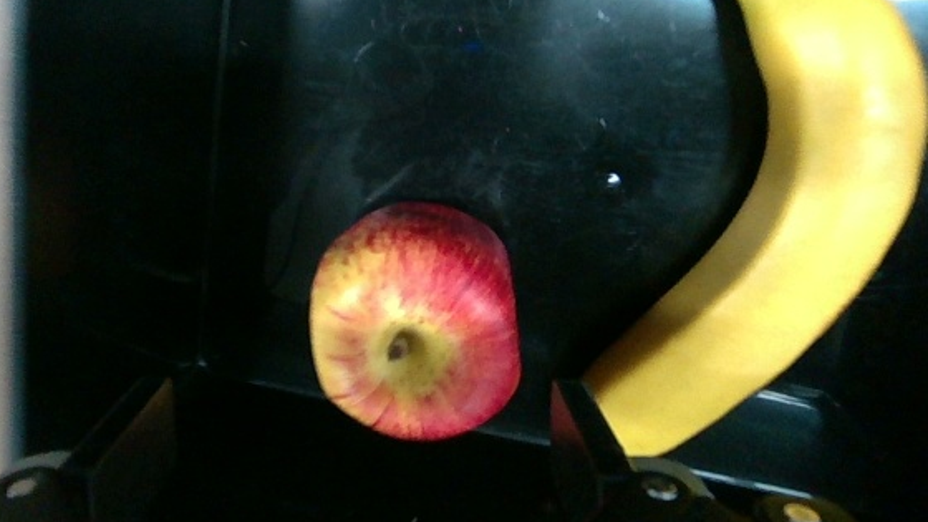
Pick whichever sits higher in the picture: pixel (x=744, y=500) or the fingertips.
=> The fingertips.
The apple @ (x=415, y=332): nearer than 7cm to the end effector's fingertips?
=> Yep.
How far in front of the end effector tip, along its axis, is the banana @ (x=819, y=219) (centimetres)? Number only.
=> 2.7
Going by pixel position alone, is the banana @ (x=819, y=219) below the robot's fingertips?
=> Nope.
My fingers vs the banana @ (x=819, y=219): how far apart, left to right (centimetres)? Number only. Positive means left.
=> -13.3
